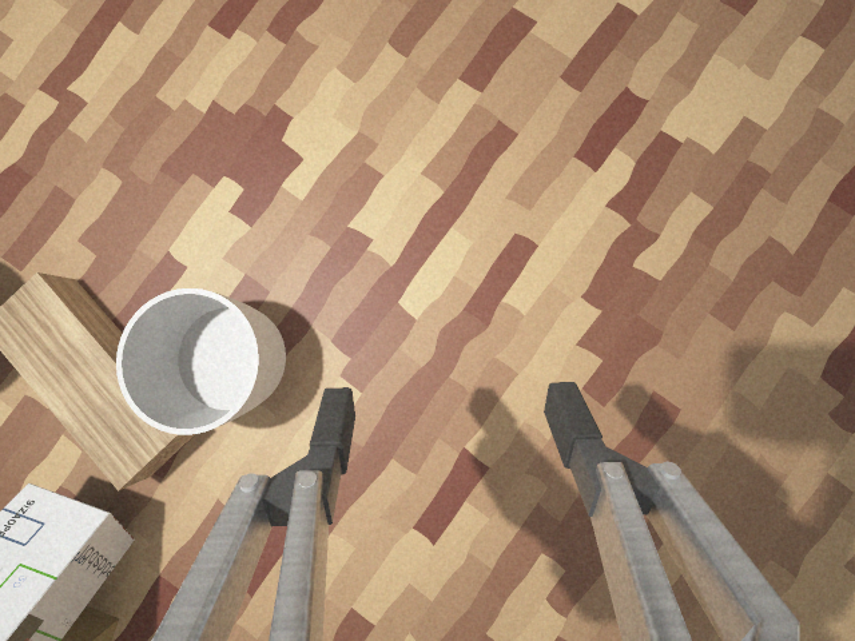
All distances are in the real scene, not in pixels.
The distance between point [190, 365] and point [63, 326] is 2.7 inches.
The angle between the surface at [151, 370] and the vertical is 5 deg.
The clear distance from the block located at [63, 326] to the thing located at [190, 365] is 0.2 inches.
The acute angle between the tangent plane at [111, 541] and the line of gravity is 0 deg.
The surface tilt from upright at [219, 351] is 90 deg.
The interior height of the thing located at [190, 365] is 1.6 inches.
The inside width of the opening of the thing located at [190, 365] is 2.6 inches.
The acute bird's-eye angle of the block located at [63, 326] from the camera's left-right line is 47 deg.
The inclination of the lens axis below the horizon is 86 deg.
